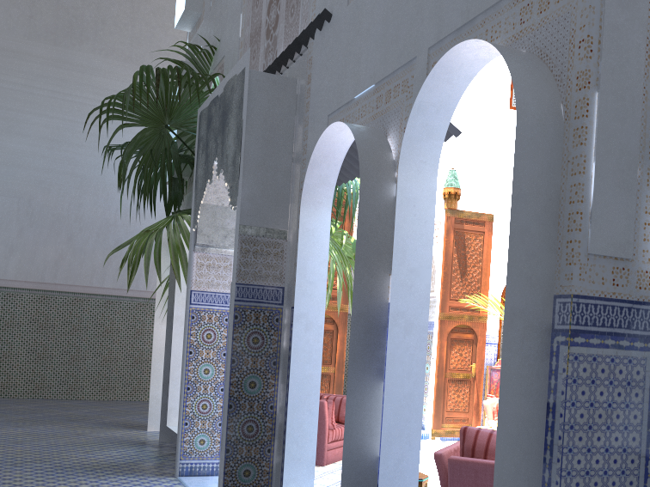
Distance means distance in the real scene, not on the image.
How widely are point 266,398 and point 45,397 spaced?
6.23 m

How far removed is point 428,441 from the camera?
790cm

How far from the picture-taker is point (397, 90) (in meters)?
2.94

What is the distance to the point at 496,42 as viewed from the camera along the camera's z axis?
2.32m

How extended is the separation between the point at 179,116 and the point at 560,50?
166 inches

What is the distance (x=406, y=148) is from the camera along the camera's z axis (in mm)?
2514

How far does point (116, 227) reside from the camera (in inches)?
382

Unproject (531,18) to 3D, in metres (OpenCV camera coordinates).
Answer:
(0.58, -0.62, 2.17)

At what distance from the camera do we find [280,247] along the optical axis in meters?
3.99

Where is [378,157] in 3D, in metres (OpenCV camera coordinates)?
(0.20, -0.32, 2.88)

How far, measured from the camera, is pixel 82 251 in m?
9.52

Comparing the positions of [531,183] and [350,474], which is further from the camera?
[350,474]

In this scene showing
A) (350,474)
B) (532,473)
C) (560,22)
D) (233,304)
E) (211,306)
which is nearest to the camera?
(532,473)

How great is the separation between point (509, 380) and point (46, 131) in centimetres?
873

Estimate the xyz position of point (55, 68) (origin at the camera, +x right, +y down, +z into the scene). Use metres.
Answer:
(-3.26, -2.09, 9.64)

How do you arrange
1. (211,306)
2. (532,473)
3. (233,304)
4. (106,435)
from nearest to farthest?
(532,473) < (233,304) < (211,306) < (106,435)

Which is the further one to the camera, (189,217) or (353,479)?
(189,217)

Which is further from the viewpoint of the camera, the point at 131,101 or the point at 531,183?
the point at 131,101

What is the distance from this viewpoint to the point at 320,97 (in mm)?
3732

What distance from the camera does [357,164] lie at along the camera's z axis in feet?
16.1

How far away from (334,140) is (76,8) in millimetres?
7594

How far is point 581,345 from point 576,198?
14.5 inches

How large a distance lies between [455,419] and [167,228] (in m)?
3.98
